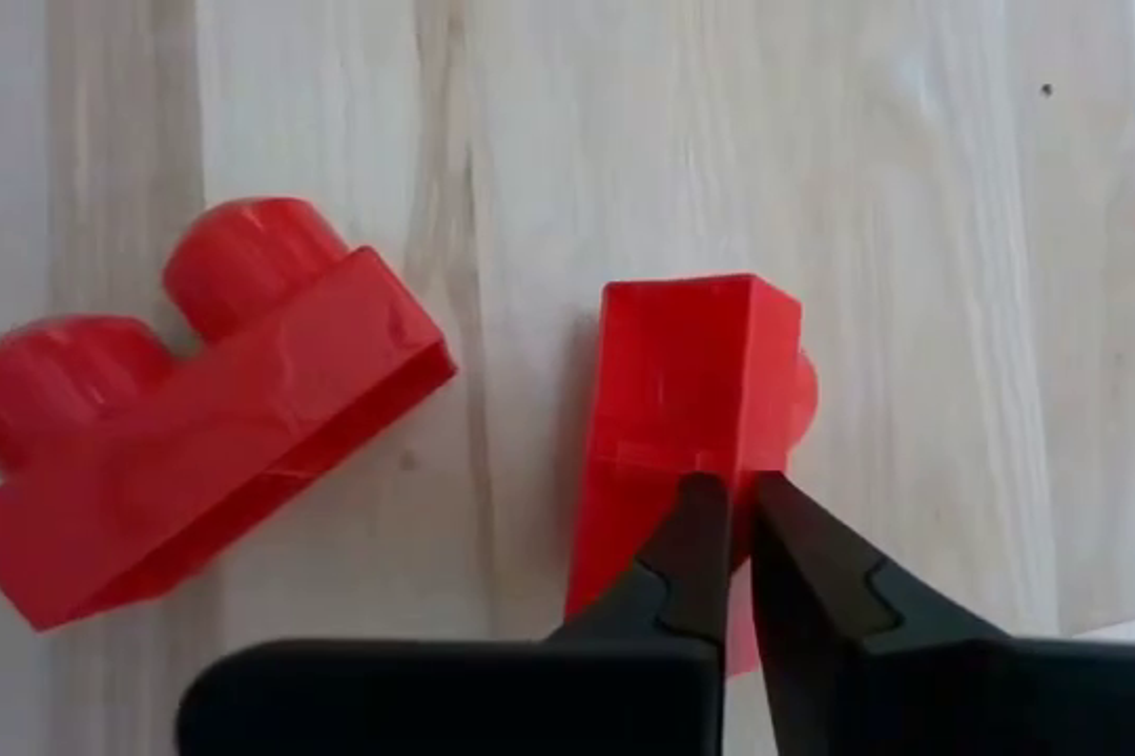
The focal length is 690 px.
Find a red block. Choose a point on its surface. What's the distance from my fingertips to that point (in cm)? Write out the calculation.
Where the fingertips would meet: pixel (737, 499), depth: about 10.9 cm
Red block: pixel (705, 376), depth: about 11.1 cm
Ahead = object depth - fingertip depth = 11.1 - 10.9 = 0.2 cm
Right of the fingertips: about -0.5 cm
Down from the fingertips: about -2.0 cm
Distance = sqrt(ahead^2 + right^2 + down^2) = sqrt(0.2^2 + (-0.5)^2 + (-2.0)^2) = 2.1 cm
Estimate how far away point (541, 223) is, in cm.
13.8
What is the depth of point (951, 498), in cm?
16.3
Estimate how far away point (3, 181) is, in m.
0.113
